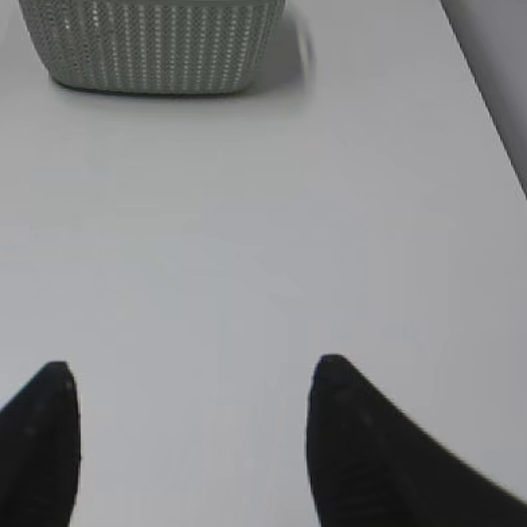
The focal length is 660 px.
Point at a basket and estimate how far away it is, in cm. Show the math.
Location: (143, 35)
Endpoints: (31, 34), (269, 34)
Apparent span = 269 - 31 = 238 px
Physical span ≈ 17.0 cm
Distance = focal length · physical span / apparent span = 660 · 17.0 / 238 = 47.1 cm
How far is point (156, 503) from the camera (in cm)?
32.1
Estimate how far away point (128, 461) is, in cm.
33.3
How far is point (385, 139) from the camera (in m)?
0.492
